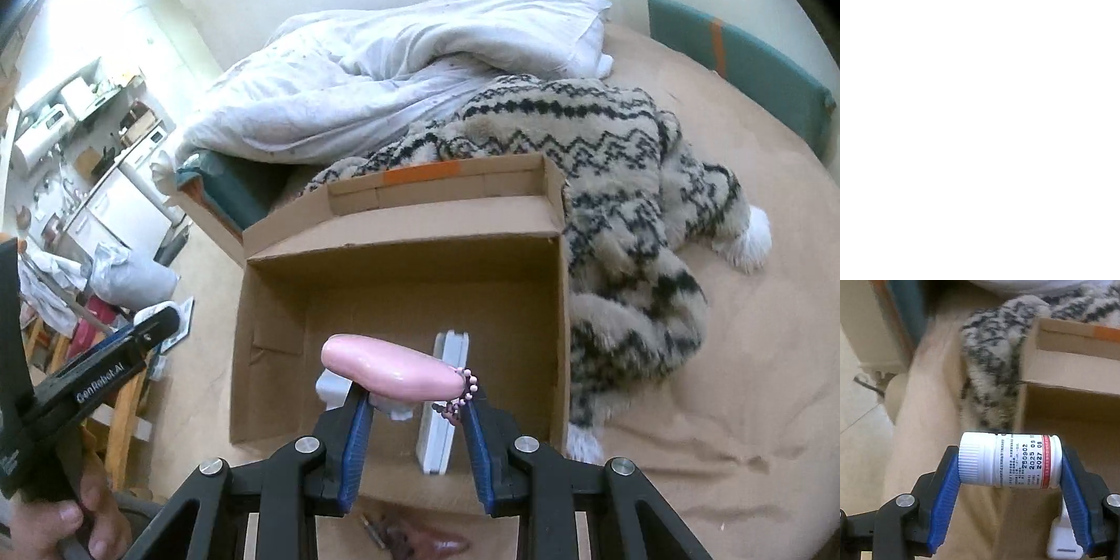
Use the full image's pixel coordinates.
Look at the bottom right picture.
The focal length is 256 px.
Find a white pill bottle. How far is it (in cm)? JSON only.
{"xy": [1009, 461], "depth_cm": 10.6}
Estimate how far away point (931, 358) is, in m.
0.473
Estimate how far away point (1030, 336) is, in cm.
28.6
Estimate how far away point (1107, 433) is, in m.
0.304
